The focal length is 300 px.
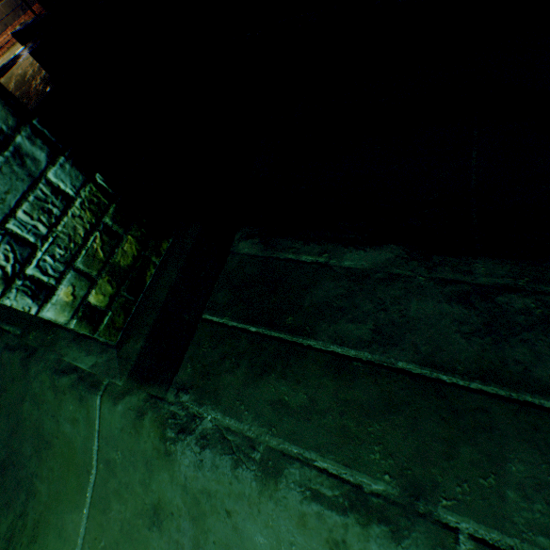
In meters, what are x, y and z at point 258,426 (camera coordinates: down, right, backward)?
(0.48, -0.05, -0.97)

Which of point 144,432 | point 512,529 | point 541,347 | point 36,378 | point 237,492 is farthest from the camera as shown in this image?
point 36,378

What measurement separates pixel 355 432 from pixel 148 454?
2.49ft

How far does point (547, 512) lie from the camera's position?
685 mm

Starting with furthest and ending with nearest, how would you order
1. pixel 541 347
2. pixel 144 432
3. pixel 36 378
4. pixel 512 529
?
pixel 36 378 > pixel 144 432 > pixel 541 347 > pixel 512 529

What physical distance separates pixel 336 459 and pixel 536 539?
1.44ft

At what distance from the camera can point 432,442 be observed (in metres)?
0.81

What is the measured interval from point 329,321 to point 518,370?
0.53m

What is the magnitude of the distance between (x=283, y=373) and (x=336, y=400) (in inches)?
7.5

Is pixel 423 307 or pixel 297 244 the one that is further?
pixel 297 244

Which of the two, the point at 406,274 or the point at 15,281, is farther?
the point at 406,274

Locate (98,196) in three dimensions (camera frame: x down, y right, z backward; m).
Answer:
(-0.23, -0.52, -0.89)

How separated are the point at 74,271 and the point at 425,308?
106cm

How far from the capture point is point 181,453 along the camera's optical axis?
3.42ft

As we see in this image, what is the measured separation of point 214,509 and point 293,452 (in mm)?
347

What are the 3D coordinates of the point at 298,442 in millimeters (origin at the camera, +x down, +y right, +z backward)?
(496, 69, -913)

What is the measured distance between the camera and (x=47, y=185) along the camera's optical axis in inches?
30.0

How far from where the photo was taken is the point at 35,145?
725 mm

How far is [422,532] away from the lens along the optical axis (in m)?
0.74

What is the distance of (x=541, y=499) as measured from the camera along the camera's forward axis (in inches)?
27.4

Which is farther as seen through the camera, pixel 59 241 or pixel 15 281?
pixel 59 241

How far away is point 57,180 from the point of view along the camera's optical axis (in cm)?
78

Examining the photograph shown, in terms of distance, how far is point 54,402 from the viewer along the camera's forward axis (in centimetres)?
137
